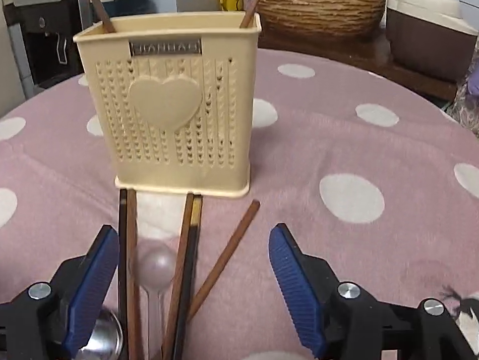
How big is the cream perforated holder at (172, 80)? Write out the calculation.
Actual span ≈ 16.8 cm
Edges: (155, 191), (168, 13)
Span in pixels = √((168 − 155)² + (191 − 13)²) = 178 px
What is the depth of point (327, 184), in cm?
29.0
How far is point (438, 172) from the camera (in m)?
0.284
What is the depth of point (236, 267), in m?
0.223
